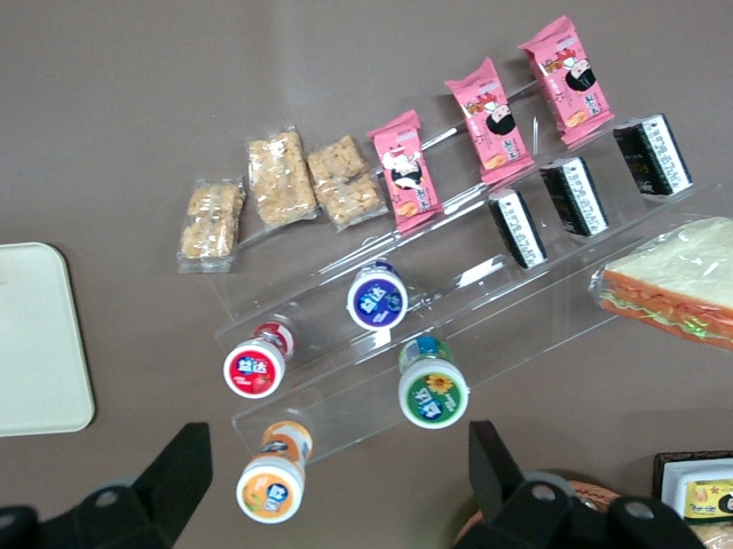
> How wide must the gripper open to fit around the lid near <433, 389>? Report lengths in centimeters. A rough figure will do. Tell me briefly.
About 5 cm across.
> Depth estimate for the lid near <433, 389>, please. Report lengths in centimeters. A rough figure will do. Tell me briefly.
Somewhere near 35 cm.
